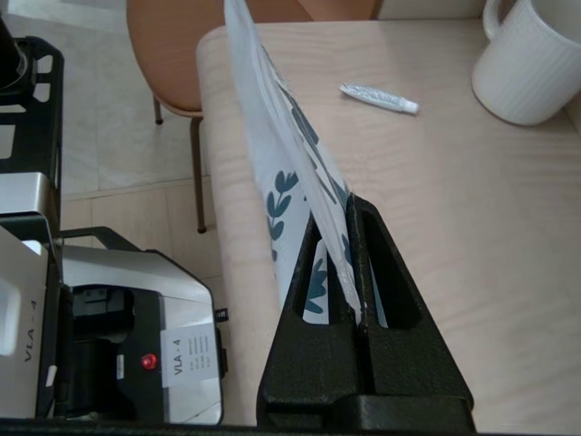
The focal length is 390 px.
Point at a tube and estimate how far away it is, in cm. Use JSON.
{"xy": [379, 98], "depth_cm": 36.2}
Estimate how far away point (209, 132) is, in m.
0.356
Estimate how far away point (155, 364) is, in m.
0.714
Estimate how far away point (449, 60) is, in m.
0.411
